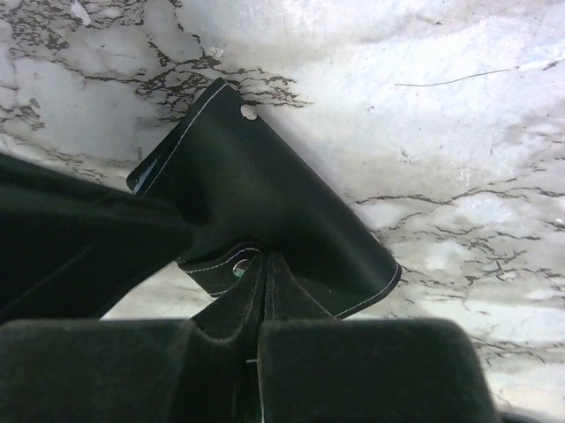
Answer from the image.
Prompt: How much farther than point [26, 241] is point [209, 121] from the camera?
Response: approximately 3.6 centimetres

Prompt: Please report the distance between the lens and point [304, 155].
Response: approximately 13.9 centimetres

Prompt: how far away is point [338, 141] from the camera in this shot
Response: approximately 13.4 centimetres

